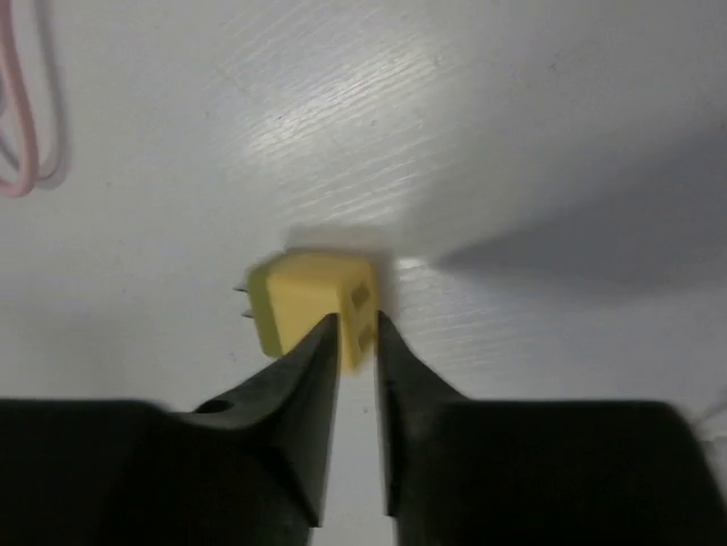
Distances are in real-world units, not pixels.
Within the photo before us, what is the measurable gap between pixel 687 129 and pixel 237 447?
14.2cm

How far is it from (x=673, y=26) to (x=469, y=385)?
0.138 m

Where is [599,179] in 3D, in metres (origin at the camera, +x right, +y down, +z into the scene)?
(0.071, -0.029, 0.138)

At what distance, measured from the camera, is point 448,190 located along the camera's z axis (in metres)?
0.157

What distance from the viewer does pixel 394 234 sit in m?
0.171

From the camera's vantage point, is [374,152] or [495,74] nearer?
[495,74]

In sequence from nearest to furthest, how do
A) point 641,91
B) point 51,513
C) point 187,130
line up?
point 51,513 < point 641,91 < point 187,130

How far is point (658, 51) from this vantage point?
12.1cm

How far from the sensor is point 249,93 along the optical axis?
16.8cm

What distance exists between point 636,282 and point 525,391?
0.061 metres

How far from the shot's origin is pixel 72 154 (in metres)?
0.213

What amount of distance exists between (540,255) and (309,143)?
0.093 m

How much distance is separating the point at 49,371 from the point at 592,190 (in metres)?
0.349

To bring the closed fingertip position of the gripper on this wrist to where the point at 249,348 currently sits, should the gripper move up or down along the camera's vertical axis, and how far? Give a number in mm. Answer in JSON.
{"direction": "down", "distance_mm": 21}

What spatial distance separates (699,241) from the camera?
0.445 feet

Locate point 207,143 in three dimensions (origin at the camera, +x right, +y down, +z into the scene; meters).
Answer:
(-0.068, -0.052, 0.184)

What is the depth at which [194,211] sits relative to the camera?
0.201 meters

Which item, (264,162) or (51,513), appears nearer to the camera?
(51,513)

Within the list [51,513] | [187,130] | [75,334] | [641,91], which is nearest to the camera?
[51,513]

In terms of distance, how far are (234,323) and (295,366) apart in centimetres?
13.2

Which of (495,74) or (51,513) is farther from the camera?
(495,74)

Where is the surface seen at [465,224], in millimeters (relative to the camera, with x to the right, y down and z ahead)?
(33, -16, 160)

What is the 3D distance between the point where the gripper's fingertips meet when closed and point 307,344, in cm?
3.5

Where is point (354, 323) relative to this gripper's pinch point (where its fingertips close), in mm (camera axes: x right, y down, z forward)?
(-1, 1, 14)

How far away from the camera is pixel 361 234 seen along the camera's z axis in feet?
0.577

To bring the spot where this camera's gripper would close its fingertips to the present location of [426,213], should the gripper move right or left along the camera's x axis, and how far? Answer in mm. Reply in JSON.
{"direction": "right", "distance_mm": 25}

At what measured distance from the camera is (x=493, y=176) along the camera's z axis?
14.9 cm
